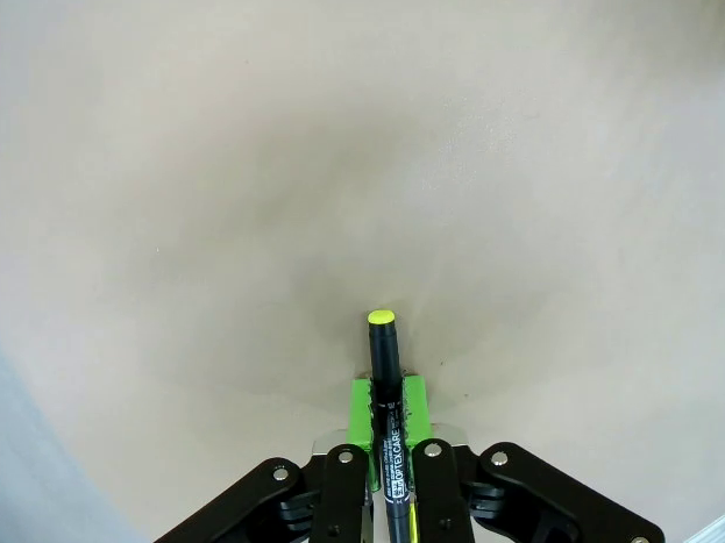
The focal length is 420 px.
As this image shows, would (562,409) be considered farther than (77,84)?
Yes

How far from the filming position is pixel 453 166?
5.26 inches

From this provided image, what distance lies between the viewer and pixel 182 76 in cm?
12.8

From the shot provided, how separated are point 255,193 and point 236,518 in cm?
10.1

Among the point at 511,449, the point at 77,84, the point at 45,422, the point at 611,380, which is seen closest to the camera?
the point at 511,449

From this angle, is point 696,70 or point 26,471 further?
point 26,471

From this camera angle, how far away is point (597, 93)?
0.123 m

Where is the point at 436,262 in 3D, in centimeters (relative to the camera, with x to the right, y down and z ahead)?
(2.5, -0.3, 14.3)

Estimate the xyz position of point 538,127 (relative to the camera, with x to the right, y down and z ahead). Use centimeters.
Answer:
(5.9, -4.9, 12.8)

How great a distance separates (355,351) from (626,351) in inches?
4.45

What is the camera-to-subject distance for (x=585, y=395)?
156mm

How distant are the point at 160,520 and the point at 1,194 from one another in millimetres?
190

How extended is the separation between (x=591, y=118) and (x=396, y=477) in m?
0.140

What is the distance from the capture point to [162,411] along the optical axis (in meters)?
0.166

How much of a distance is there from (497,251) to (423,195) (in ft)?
0.107

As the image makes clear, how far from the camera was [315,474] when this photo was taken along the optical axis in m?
0.100

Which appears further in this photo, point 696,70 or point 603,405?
point 603,405

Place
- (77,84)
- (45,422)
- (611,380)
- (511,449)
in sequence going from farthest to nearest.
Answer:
(45,422)
(611,380)
(77,84)
(511,449)

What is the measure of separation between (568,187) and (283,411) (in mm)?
138

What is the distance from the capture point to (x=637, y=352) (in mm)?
150

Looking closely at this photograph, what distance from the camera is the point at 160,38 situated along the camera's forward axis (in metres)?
0.124

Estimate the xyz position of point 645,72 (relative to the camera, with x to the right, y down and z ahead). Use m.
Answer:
(0.105, -0.075, 0.119)

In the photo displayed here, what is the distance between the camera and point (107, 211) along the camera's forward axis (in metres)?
0.142
